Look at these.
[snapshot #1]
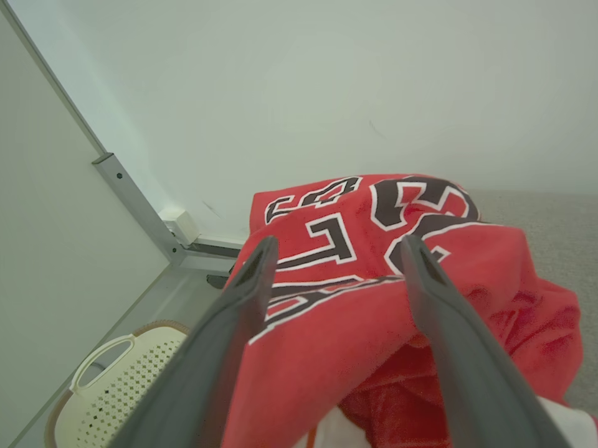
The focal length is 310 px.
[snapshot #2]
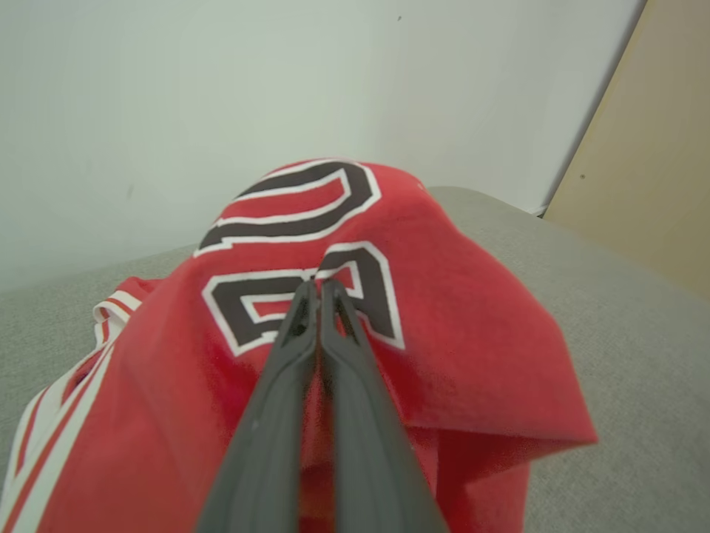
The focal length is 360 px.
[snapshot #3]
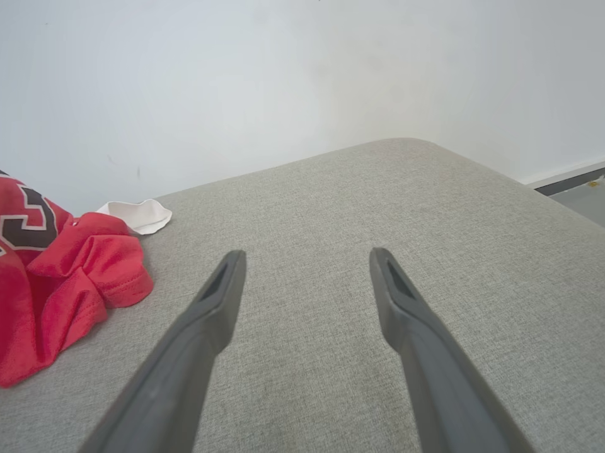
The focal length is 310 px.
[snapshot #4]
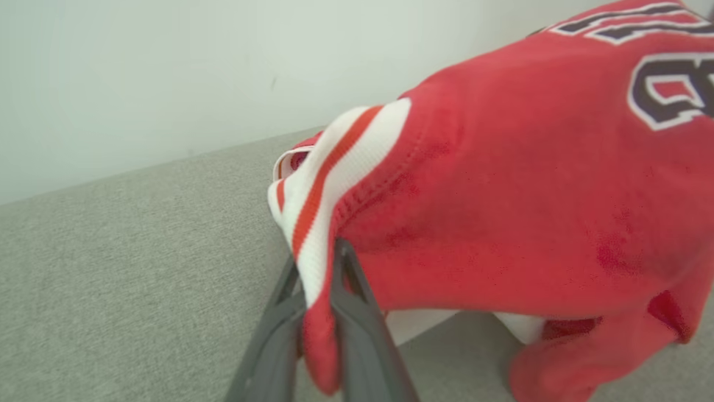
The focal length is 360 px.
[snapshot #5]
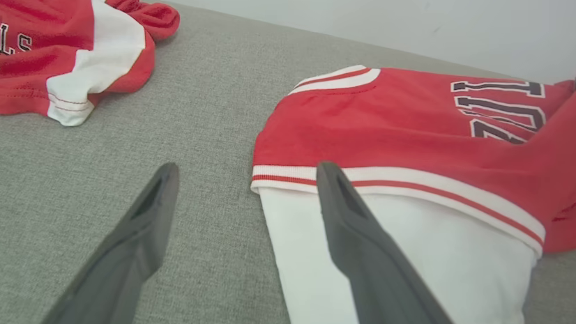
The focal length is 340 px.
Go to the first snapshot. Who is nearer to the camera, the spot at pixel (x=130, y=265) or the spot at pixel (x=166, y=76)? the spot at pixel (x=166, y=76)
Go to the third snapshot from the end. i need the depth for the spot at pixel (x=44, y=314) approximately 215 mm
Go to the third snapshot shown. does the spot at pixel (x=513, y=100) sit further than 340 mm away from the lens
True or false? true
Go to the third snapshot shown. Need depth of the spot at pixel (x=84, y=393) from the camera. approximately 184 mm
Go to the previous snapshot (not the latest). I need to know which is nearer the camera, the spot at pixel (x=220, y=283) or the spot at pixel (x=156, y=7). the spot at pixel (x=220, y=283)
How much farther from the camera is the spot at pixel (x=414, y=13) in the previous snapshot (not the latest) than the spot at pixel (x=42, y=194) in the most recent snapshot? 365 mm
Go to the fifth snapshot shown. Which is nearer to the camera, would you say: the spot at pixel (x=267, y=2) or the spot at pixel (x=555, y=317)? the spot at pixel (x=555, y=317)
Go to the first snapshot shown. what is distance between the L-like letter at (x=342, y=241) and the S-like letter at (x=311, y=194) approximately 57 mm
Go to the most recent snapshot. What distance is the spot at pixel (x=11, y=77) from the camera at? approximately 207 mm
